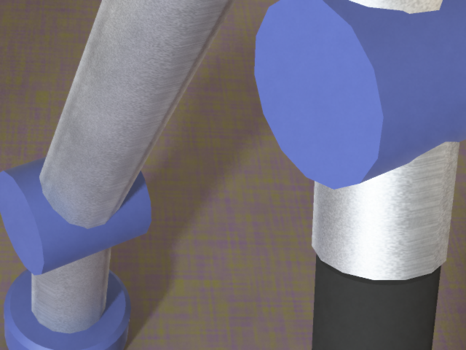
1. distance from the spot at pixel (170, 237) to the spot at pixel (14, 300)?
(A) 7.3 centimeters
(B) 5.1 centimeters
(C) 14.9 centimeters
(D) 10.4 centimeters
C
2. From this vantage point, how far off is the spot at pixel (77, 343)?
(A) 91.5 centimeters
(B) 60.5 centimeters
B
3. Need depth of the spot at pixel (170, 237) from the camera.
(A) 72.7 centimeters
(B) 34.0 centimeters
A
4. Where along the depth axis is the spot at pixel (237, 17), counting from the camera?
(A) 94.6 centimeters
(B) 48.7 centimeters
A
5. Camera distance of the spot at pixel (108, 245)?
(A) 55.1 centimeters
(B) 83.0 centimeters
A
